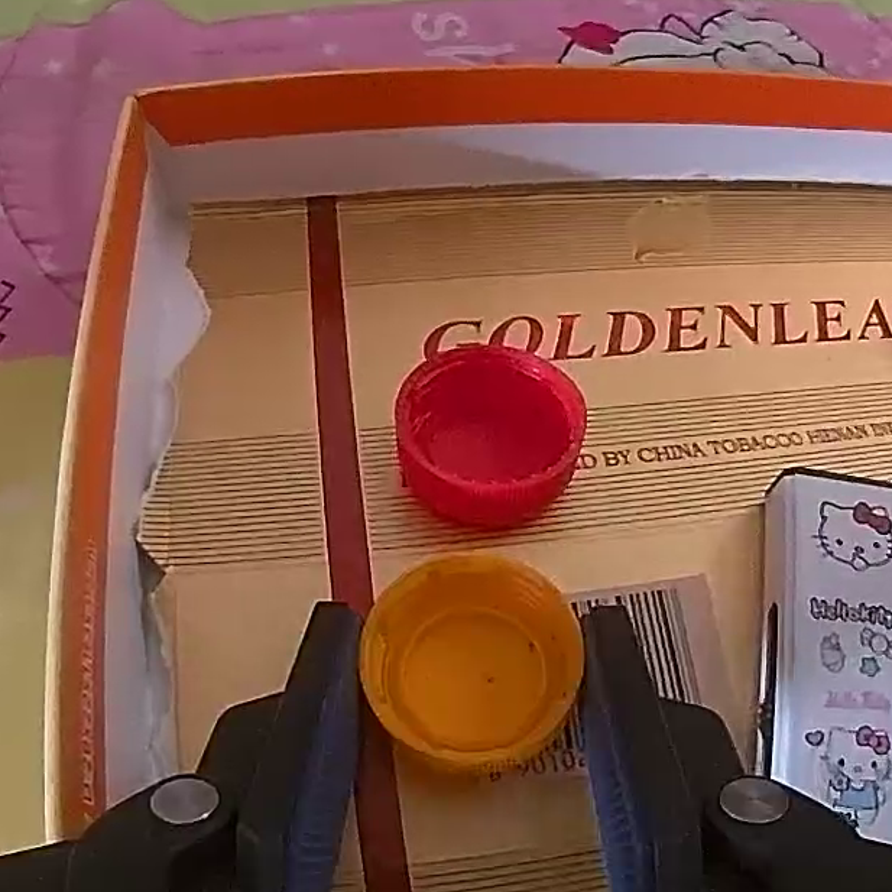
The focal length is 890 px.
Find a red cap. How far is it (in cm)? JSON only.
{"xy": [490, 422], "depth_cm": 14.7}
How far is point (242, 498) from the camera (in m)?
0.141
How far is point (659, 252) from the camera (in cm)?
18.5
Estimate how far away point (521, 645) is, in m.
0.120
